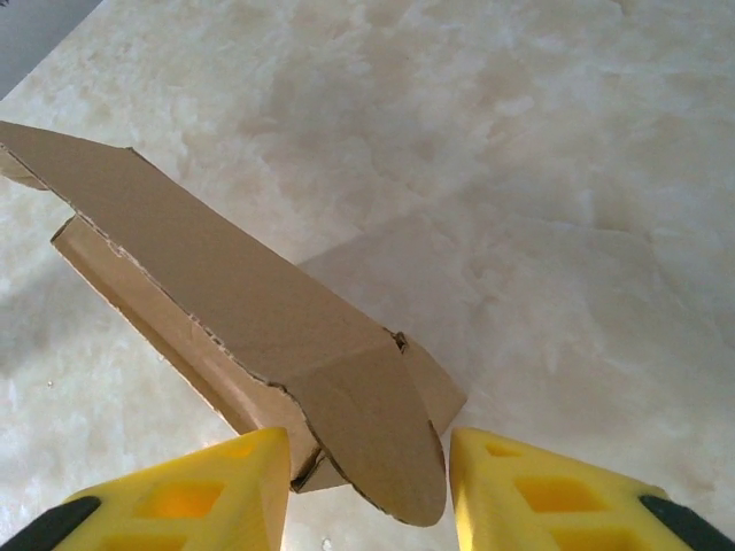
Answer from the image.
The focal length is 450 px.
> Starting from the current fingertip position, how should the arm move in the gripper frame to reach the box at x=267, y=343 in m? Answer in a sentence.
From the current fingertip position, the box is reached by moving 0.022 m left, 0.018 m up and 0.012 m forward.
